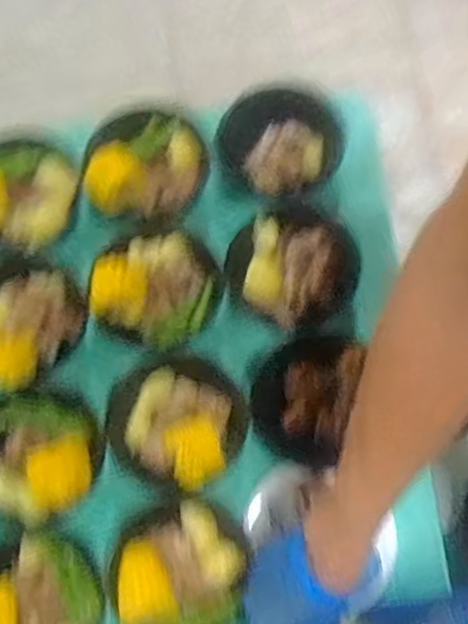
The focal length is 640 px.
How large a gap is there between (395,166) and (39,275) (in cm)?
98.0

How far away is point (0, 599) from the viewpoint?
1.929ft

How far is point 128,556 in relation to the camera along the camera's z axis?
0.590 metres

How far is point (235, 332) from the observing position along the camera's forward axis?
677mm

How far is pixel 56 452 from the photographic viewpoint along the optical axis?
0.620m

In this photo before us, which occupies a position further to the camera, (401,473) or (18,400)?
(18,400)

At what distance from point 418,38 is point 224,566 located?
4.991 feet

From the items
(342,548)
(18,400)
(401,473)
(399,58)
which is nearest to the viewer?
(401,473)

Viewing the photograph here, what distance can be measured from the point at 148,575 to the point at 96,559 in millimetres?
54

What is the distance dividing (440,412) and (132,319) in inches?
14.78

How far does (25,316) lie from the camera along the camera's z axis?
2.283 ft

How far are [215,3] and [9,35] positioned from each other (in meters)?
0.521

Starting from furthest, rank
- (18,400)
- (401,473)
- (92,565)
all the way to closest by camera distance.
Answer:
(18,400) → (92,565) → (401,473)

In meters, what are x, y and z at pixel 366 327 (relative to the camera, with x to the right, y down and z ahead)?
(0.135, 0.016, 0.645)

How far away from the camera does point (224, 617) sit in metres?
0.563

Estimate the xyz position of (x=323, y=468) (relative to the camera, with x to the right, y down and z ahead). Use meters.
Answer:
(0.087, 0.153, 0.607)

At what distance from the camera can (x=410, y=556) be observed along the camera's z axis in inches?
19.64

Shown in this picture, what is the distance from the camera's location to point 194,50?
1.752 meters

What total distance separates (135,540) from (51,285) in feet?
0.962

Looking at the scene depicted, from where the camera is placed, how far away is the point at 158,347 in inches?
26.29

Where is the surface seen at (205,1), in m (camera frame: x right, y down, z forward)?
(-0.062, -0.767, 1.722)

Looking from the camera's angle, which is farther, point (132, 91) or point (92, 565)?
point (132, 91)
